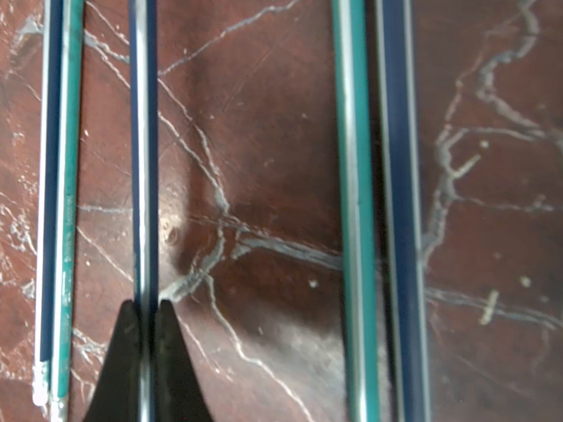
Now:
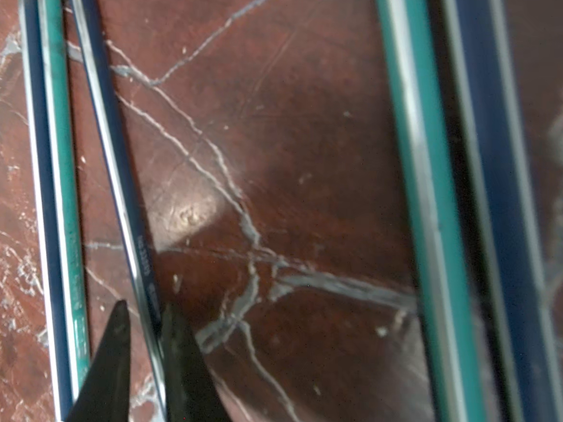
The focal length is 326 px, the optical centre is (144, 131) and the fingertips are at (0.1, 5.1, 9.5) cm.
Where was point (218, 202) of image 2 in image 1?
[199, 177]
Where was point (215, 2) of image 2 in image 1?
[214, 16]
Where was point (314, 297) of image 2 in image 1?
[265, 256]
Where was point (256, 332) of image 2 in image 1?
[218, 284]
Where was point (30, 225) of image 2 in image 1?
[28, 187]
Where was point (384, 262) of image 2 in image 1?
[320, 230]
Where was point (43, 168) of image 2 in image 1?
[50, 137]
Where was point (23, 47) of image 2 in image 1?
[44, 28]
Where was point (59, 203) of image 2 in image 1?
[61, 170]
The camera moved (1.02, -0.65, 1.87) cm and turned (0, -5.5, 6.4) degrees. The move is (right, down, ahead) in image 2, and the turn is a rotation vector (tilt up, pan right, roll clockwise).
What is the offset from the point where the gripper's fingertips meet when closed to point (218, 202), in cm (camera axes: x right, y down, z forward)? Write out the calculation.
Same point in image 1: (199, 177)
Lens distortion: small
With the camera's turn undone = (199, 177) rotated by (0, 5.5, -6.4) degrees = (237, 170)
Shift in y = 170 − 202 = -32 px
Pixels from centre = 170 − 131 = 39 px
Depth = (focal length × move down − pixels from centre × move ahead) ÷ shift = (326 × (-0.65) − 39 × 1.87) ÷ (-32) = (-211.9 − 72.93) ÷ (-32) = -284.83 ÷ (-32) = 8.9 cm
Right of the camera = (x − centre x) × depth ÷ focal length = (218 − 144) × 8.9 ÷ 326 = 2.0 cm
Down from the camera = (y − centre y) × depth ÷ focal length = (202 − 131) × 8.9 ÷ 326 = 1.9 cm
Offset = (right, down, depth) − fingertips = (2.0, 1.9, 8.9) − (0.1, 5.1, 9.5) = (1.9, -3.2, -0.6) cm
Between the fingers? no
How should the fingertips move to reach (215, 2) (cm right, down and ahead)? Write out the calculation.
Same point in image 1: (214, 16)
Lens distortion: small
With the camera's turn undone = (214, 16) rotated by (0, 5.5, -6.4) degrees = (234, 4)
Shift in x = 234 − 215 = 19 px
Pixels from centre = 234 − 144 = 90 px
Depth = (focal length × move right − pixels from centre × move ahead) ÷ shift = (326 × 1.02 − 90 × 1.87) ÷ 19 = (332.52 − 168.3) ÷ 19 = 164.22 ÷ 19 = 8.6 cm
Right of the camera ≈ 1.9 cm
Down from the camera ≈ -3.2 cm
Offset = (right, down, depth) − fingertips = (1.9, -3.2, 8.6) − (0.1, 5.1, 9.5) = (1.8, -8.3, -0.9) cm
Between the fingers? no
